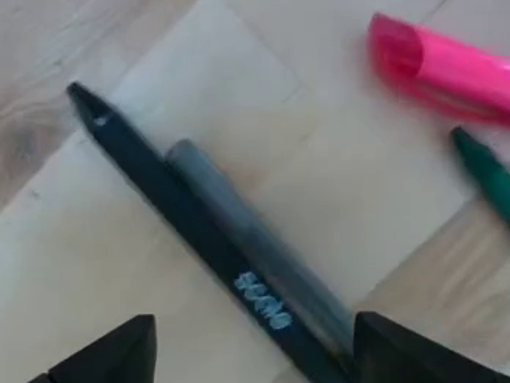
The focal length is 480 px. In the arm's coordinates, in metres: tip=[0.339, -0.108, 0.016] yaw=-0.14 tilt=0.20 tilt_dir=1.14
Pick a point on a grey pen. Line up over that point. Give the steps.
Grey pen: pixel (309, 298)
Going straight down, the gripper lands at: (248, 315)
Error right in the image ~ 0.018 m
Error up in the image ~ 0.004 m
Image right, in the arm's axes = (cos(yaw), sin(yaw)) = (cos(-0.14), sin(-0.14)) = (0.990, -0.140)
Image up, in the arm's axes = (-sin(yaw), cos(yaw)) = (0.140, 0.990)
Move = error right * image right + error up * image up = 0.018 * (0.990, -0.140) + 0.004 * (0.140, 0.990) = (0.018, 0.001) m
Target = tip + move = (0.339, -0.108) + (0.018, 0.001) = (0.357, -0.107) m
Distance to move = sqrt(0.018**2 + 0.001**2) = 0.018 m
Lined up before moving (within 0.02 m)? 0.018 < 0.02, so yes
